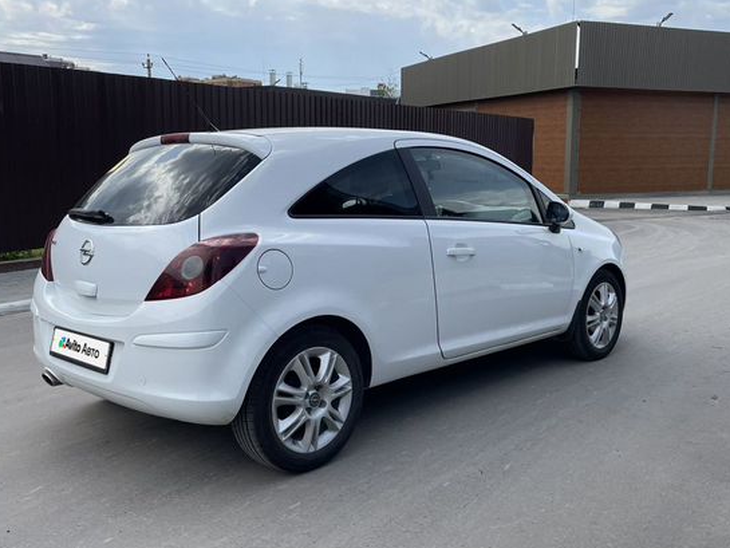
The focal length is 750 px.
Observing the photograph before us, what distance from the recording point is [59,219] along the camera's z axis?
1051 cm

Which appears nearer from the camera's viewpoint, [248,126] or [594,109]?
[248,126]

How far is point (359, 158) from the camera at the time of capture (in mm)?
4143

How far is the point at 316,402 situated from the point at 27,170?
25.6 feet

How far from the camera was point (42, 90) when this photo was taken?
1012cm

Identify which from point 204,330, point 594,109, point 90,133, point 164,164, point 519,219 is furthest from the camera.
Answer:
point 594,109

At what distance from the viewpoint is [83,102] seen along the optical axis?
417 inches

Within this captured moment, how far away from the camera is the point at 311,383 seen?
3719mm

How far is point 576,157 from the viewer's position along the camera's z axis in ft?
79.1

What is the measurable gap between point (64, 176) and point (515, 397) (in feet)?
25.8

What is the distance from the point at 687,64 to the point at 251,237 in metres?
24.5

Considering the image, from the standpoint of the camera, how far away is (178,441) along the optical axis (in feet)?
13.7

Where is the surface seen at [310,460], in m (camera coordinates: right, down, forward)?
(-0.27, 0.93, 3.74)

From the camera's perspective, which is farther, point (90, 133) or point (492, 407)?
point (90, 133)

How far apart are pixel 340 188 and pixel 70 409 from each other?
2.25 meters

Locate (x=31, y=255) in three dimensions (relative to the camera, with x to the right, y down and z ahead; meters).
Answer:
(-4.50, -0.25, 10.40)

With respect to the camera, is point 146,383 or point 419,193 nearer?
point 146,383

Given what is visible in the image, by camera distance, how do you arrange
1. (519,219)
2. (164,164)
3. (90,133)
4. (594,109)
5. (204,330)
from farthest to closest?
(594,109) > (90,133) > (519,219) > (164,164) > (204,330)

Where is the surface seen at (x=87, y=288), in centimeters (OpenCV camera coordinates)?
(-137, 7, 379)

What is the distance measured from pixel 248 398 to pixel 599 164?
22.8 m

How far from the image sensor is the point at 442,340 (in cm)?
439

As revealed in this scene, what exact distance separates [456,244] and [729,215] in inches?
682

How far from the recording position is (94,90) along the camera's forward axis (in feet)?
35.0
